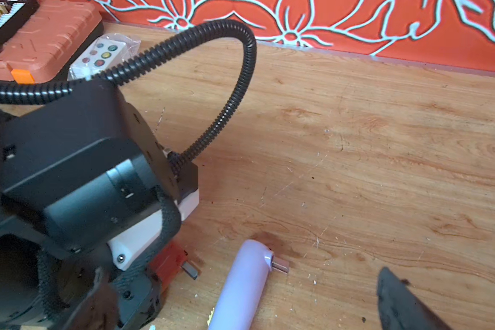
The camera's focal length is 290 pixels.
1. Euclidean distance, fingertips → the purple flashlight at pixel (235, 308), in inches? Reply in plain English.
Approximately 7.5 in.
